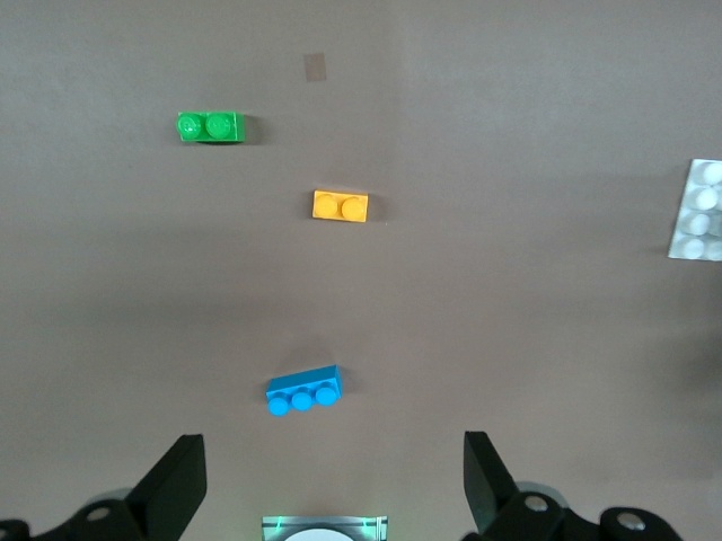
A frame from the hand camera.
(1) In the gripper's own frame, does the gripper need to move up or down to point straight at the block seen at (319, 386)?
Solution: down
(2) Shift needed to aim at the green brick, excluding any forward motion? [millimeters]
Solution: left 168 millimeters, then up 195 millimeters
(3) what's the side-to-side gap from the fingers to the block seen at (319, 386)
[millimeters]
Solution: left 49 millimeters
